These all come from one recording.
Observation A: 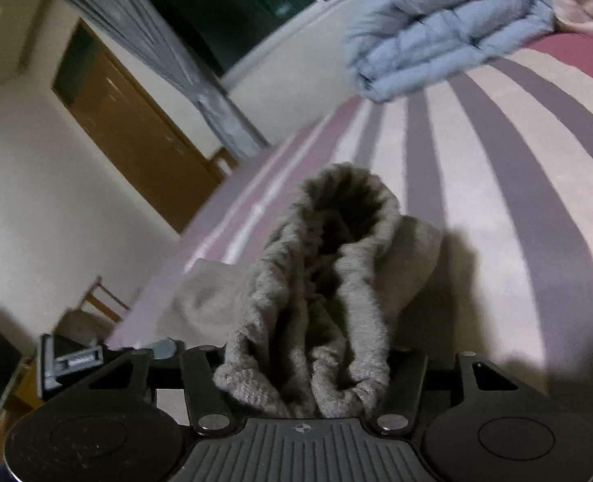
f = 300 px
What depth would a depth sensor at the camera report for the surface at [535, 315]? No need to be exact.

13 centimetres.

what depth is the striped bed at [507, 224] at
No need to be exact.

19 centimetres.

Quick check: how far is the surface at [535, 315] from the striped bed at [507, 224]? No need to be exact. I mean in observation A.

8 centimetres.

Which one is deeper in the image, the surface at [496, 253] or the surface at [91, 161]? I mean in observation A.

The surface at [91, 161].

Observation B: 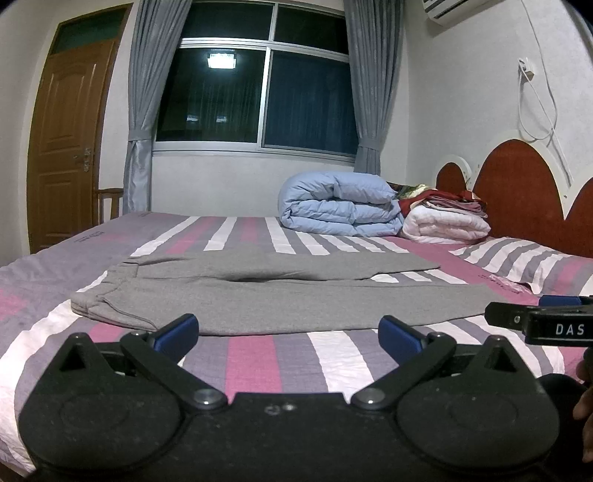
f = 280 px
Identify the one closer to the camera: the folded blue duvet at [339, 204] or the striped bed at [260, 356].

The striped bed.

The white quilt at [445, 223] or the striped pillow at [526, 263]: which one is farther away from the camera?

The white quilt.

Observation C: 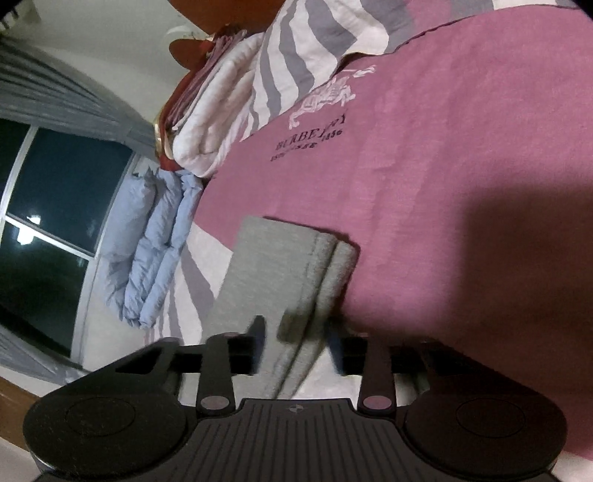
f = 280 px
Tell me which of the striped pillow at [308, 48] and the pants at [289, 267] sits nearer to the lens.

The pants.

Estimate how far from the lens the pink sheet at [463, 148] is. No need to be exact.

11 centimetres.

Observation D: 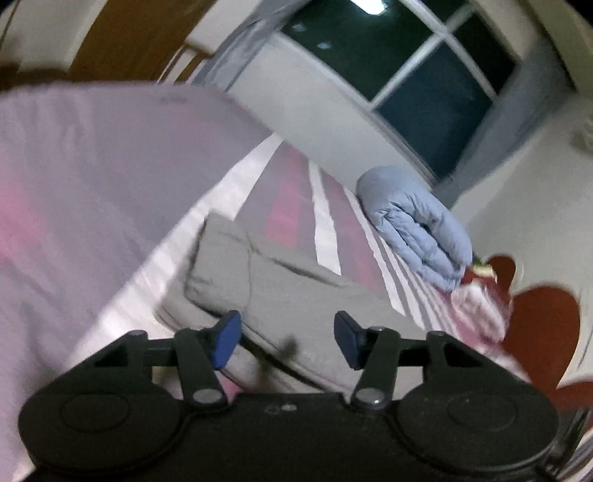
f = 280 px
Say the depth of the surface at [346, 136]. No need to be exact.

164 centimetres.

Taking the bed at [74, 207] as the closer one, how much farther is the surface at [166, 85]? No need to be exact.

44 centimetres.

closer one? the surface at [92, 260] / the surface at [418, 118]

The surface at [92, 260].

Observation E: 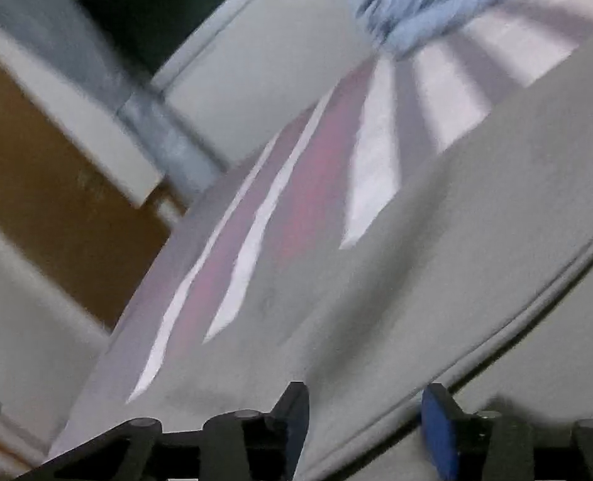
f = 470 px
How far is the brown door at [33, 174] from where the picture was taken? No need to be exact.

206 centimetres.

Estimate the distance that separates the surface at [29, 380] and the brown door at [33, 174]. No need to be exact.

103 centimetres.

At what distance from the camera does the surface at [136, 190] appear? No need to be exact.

205 centimetres.

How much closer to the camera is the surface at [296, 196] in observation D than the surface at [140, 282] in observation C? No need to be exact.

14 centimetres.

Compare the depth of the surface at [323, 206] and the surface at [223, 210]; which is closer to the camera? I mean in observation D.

The surface at [223, 210].

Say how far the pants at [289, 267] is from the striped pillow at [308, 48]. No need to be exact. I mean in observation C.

33 centimetres.

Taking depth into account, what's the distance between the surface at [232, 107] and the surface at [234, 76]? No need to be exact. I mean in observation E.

13 centimetres.

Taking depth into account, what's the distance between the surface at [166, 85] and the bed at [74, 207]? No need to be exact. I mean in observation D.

64 centimetres.

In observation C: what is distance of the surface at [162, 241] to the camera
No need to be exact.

79 centimetres.

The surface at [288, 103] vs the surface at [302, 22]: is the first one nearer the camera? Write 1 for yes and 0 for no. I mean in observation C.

0

